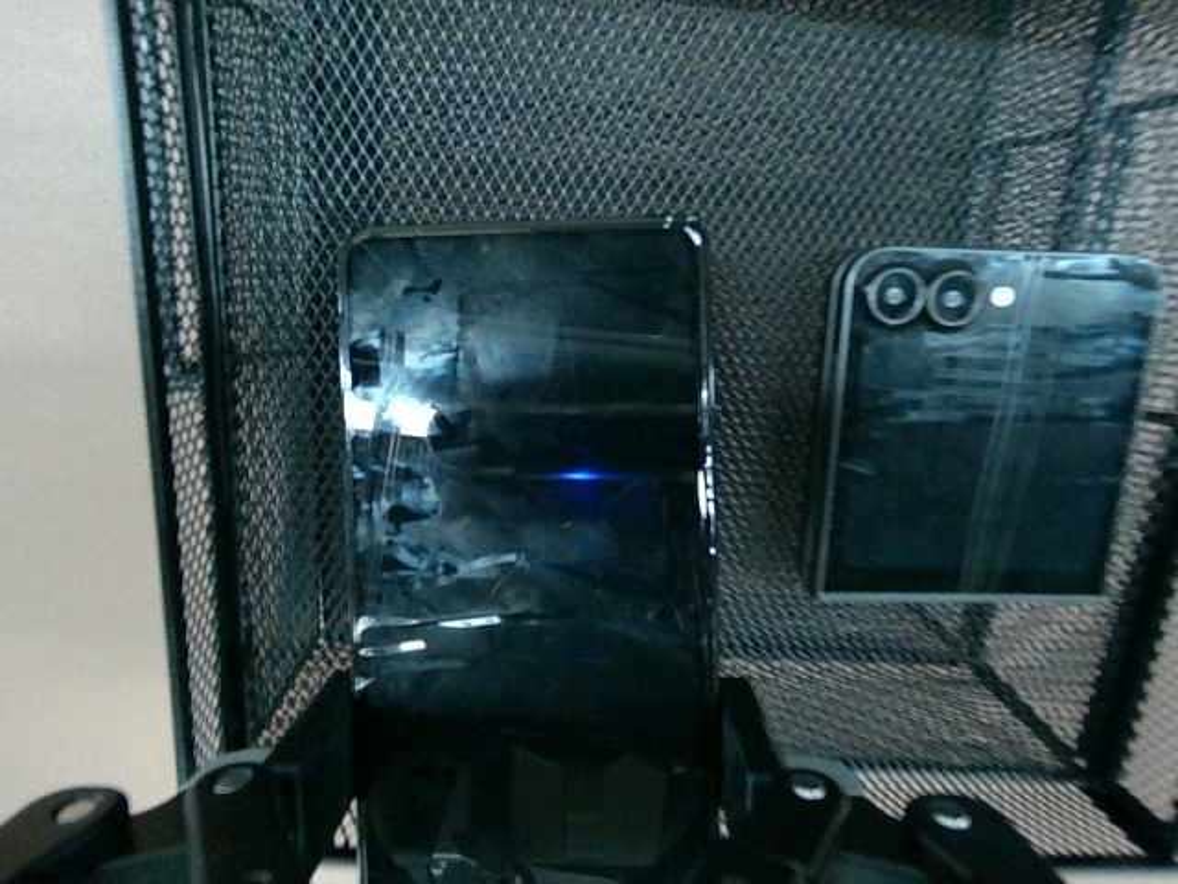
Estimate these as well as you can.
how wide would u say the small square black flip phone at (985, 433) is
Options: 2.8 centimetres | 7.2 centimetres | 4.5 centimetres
7.2 centimetres
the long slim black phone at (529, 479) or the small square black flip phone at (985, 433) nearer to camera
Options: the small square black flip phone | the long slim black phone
the long slim black phone
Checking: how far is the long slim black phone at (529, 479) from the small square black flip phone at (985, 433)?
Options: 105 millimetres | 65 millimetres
105 millimetres
